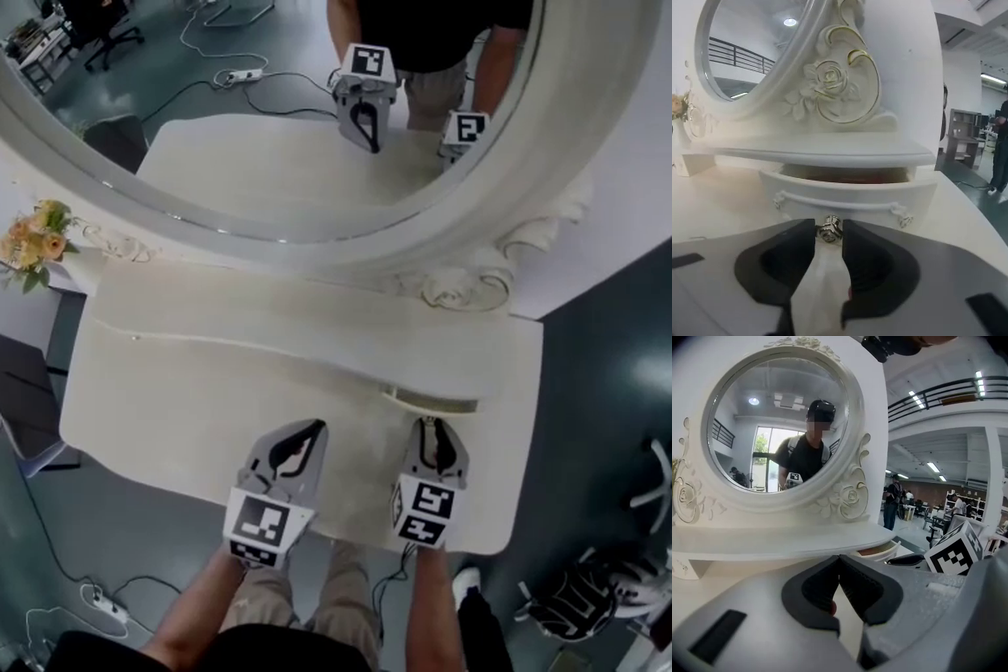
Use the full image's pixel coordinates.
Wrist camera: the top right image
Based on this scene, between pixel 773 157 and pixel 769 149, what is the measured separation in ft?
0.061

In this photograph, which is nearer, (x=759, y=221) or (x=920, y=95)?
(x=759, y=221)

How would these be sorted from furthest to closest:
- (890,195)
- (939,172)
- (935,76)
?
(939,172)
(935,76)
(890,195)

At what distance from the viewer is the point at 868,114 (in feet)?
0.709

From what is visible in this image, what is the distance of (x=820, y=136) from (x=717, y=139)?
1.236 ft

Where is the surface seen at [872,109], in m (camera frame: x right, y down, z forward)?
(0.057, -0.100, 0.212)

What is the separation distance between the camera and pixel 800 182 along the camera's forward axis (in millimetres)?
112

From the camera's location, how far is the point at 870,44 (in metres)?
0.190

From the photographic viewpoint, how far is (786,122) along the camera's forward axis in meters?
0.256

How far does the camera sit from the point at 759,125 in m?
0.270

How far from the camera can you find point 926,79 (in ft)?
0.677

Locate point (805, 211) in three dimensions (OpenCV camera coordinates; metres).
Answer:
(-0.032, 0.041, 0.117)

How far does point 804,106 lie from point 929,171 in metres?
0.314

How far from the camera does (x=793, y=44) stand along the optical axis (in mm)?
171

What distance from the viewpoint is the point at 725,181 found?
10.00 inches

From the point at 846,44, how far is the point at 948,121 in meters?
3.407

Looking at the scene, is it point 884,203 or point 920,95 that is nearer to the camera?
point 884,203

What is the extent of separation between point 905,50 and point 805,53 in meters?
0.195

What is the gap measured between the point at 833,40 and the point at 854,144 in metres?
0.198

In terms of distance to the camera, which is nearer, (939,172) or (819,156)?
(819,156)

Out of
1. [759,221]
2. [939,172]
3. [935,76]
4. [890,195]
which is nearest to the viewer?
[890,195]

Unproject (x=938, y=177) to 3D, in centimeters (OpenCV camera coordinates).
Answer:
(21.3, 2.4, 25.1)

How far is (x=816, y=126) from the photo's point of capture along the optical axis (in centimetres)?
24.8
